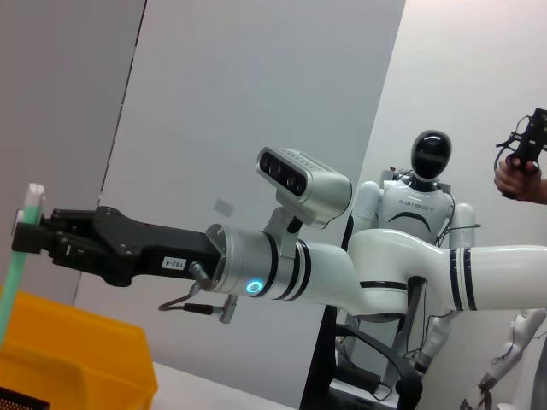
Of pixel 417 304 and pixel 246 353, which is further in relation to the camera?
pixel 417 304

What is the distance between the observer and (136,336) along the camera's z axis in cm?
59.1

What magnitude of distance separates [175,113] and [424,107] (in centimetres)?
199.6

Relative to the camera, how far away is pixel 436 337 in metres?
2.25

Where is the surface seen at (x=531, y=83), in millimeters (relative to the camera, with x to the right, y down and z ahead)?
(1261, -595, 2517)

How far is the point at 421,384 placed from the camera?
4.224 feet

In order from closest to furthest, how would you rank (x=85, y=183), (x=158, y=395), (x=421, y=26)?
(x=158, y=395), (x=85, y=183), (x=421, y=26)

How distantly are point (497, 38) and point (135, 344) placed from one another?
2491 mm

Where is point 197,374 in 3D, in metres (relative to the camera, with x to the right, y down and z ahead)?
(-0.117, 0.277, 0.863)

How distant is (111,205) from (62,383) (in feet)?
1.42

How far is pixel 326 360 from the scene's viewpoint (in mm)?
1602

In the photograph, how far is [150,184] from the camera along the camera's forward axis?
85.5 cm

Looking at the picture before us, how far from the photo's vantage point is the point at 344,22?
826 millimetres

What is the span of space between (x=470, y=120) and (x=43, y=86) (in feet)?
7.51

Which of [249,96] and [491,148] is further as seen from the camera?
[491,148]

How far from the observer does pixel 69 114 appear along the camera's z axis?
72.9 cm

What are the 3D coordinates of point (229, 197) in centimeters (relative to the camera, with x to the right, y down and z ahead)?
(-6.3, -1.5, 84.9)

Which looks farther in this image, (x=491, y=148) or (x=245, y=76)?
(x=491, y=148)

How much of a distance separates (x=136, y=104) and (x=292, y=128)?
25.7cm

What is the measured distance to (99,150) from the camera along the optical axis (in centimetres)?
82.8

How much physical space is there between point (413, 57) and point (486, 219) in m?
0.88

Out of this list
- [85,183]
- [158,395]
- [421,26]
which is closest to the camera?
[158,395]

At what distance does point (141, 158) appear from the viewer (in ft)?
2.80
